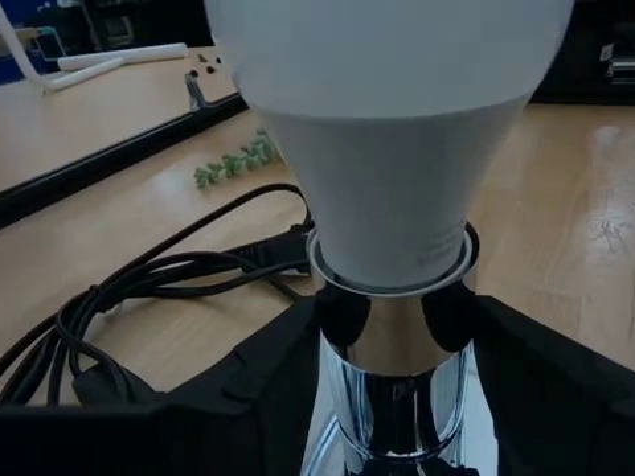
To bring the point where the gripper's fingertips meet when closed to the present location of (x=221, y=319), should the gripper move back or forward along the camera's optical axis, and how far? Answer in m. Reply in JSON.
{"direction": "forward", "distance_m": 0.117}

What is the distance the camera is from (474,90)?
0.185 feet

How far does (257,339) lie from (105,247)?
0.842 ft

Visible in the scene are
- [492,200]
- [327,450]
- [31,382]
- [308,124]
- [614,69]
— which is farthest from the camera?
[614,69]

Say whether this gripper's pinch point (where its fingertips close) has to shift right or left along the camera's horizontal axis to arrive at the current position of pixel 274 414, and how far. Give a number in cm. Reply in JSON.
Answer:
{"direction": "left", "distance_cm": 2.7}

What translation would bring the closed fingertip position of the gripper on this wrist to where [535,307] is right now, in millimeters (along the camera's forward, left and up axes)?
(78, -79, -12)

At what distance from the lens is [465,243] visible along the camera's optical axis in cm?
9.2

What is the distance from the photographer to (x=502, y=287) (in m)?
0.201

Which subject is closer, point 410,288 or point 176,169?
point 410,288

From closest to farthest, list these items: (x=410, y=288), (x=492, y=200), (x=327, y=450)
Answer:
(x=410, y=288)
(x=327, y=450)
(x=492, y=200)

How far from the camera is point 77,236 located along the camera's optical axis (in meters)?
0.321

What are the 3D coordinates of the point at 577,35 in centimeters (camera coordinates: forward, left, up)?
(36.7, -23.6, 18.5)

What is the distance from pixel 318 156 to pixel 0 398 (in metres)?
0.189

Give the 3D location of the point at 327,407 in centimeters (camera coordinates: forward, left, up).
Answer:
(16.5, -0.4, -6.5)

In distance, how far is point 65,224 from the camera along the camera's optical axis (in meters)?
0.338

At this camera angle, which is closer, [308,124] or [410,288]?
[308,124]

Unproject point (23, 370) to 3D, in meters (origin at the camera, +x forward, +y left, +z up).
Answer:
(0.193, 0.125, -0.057)

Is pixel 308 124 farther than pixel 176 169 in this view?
No

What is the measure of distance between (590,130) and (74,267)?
1.312ft

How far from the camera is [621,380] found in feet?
0.199

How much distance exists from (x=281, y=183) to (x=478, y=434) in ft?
0.811

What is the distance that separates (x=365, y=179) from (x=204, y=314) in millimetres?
184

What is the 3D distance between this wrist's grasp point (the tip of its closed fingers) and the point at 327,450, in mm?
71

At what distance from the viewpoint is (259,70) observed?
0.205 ft

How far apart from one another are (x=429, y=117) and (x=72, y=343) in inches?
7.33

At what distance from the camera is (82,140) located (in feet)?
1.673

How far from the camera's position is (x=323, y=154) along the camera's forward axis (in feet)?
0.217
